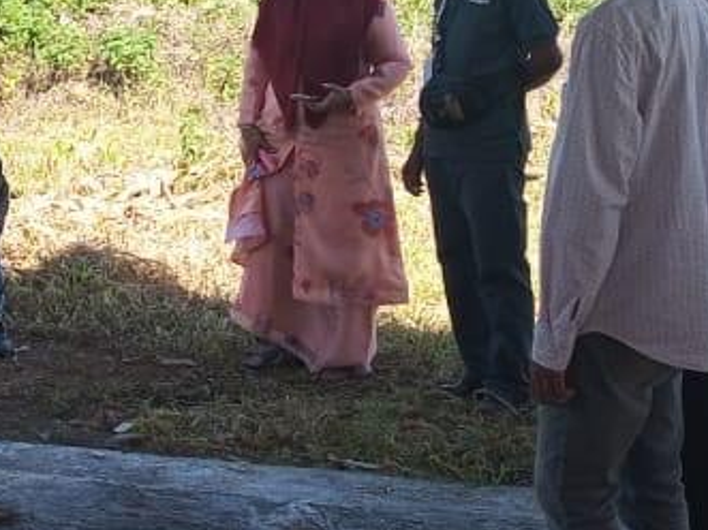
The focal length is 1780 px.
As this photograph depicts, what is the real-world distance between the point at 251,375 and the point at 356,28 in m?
1.37

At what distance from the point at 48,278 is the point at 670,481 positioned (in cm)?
511

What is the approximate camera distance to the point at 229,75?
12.2 m

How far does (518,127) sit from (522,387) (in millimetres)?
883

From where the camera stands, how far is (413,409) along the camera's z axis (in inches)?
238

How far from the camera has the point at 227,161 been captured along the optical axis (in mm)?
10222

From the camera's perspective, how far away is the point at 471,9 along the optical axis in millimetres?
5778

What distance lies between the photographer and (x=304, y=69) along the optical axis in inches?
249

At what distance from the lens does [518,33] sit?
18.8 feet

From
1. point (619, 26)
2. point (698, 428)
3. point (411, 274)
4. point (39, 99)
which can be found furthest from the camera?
point (39, 99)

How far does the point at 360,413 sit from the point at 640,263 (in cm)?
301

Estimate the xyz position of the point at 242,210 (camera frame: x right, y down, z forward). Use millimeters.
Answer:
(-416, -204, 6651)

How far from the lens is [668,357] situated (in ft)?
10.1

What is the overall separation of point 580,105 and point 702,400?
2.88 ft

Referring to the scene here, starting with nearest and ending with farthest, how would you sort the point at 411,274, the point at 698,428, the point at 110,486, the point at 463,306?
the point at 698,428
the point at 110,486
the point at 463,306
the point at 411,274

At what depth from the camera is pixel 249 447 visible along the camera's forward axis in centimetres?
565

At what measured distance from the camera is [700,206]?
311cm

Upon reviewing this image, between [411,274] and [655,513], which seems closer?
[655,513]

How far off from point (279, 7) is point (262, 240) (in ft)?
2.85

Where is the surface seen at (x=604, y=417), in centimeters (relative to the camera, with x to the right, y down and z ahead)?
(44, 27, 311)

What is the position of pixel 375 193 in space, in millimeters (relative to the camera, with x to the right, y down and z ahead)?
(77, -260, 6432)

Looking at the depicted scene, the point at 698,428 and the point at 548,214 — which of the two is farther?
the point at 698,428

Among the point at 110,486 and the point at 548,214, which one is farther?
the point at 110,486
